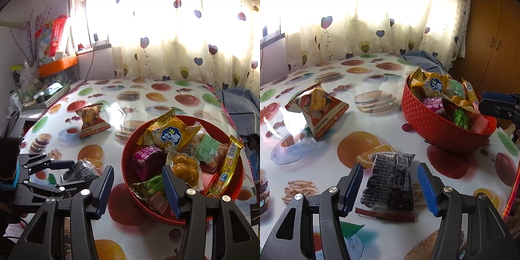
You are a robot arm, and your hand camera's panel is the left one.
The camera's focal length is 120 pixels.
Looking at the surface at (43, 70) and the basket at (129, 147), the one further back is the surface at (43, 70).
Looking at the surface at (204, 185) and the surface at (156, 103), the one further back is the surface at (156, 103).
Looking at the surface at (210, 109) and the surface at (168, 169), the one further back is the surface at (210, 109).
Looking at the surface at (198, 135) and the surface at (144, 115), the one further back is the surface at (144, 115).
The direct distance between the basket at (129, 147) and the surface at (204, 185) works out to 14.1 cm.
